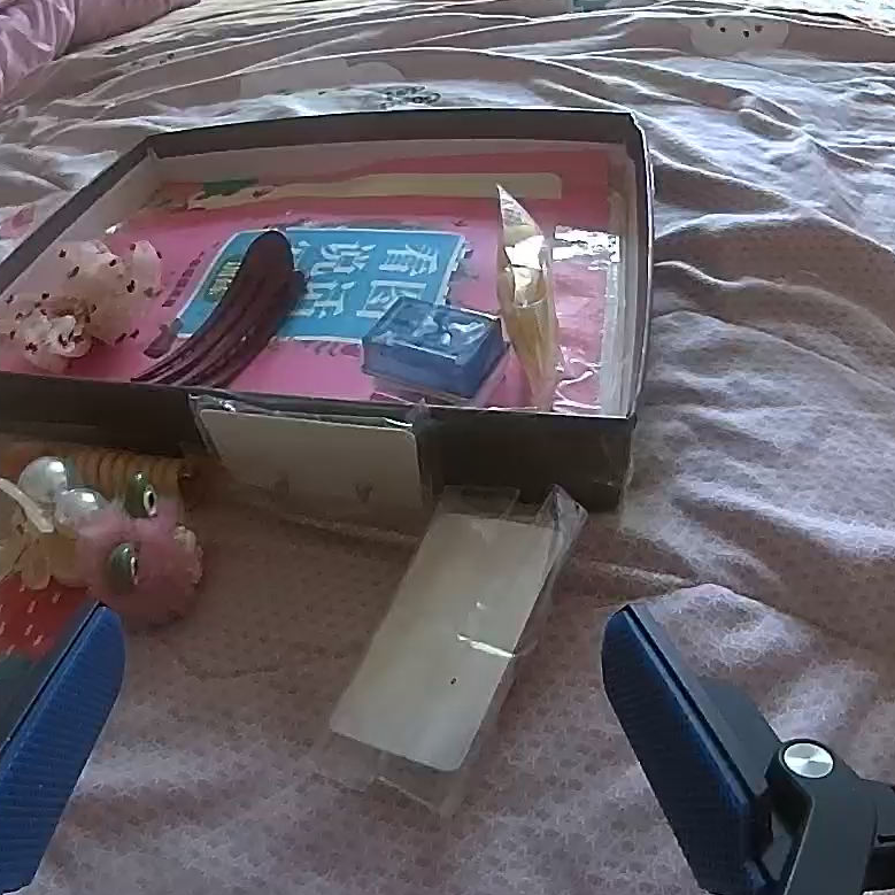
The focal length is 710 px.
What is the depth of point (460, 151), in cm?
36.2
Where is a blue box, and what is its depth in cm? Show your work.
Position in the image: (423, 346)
Endpoints: (371, 330), (496, 364)
Apparent span = √((496 - 371)² + (364 - 330)²) = 130 px
Actual span ≈ 4.5 cm
Distance from the camera = focal length × actual span / apparent span = 710 × 4.5 / 130 = 24.6 cm
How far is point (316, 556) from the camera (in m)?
0.209
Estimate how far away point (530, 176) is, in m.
0.350
